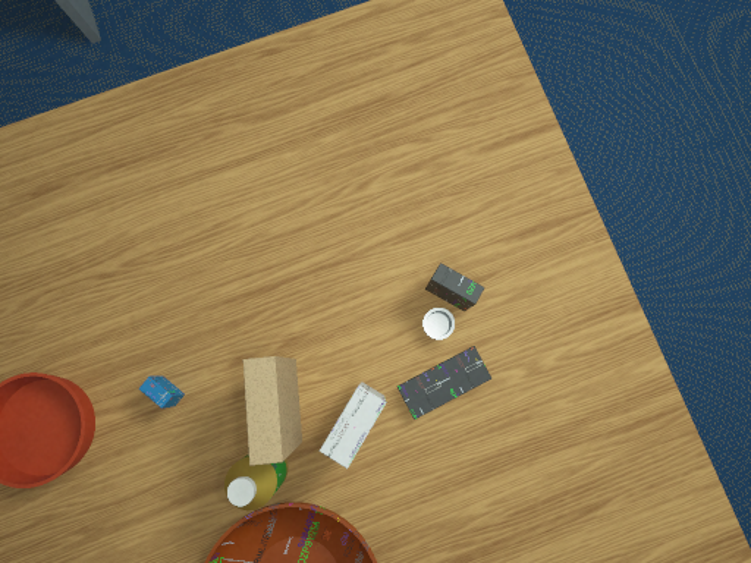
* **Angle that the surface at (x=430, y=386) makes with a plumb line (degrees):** 90
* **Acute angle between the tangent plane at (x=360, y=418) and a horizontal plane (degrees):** 0
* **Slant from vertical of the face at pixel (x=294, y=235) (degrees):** 90
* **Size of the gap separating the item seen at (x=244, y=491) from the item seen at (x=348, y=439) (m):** 0.07
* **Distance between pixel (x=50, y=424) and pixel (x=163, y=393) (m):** 0.19
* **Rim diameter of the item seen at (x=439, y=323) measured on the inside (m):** 0.04
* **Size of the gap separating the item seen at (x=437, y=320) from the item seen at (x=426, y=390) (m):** 0.03
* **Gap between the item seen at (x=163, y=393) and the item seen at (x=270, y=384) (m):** 0.12
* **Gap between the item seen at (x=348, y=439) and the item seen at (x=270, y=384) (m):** 0.04
